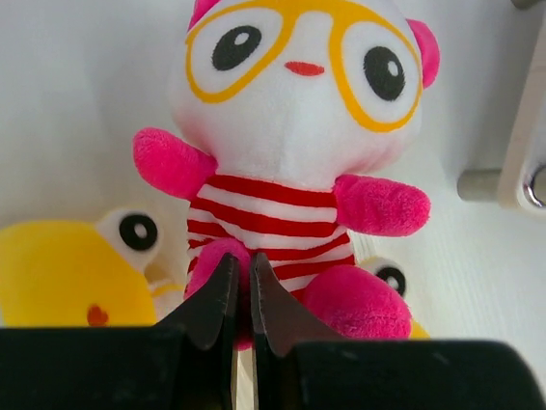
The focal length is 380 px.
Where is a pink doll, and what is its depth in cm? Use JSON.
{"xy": [300, 78], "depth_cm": 13.2}
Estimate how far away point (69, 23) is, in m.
0.25
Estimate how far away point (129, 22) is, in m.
0.25
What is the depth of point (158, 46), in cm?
25.6
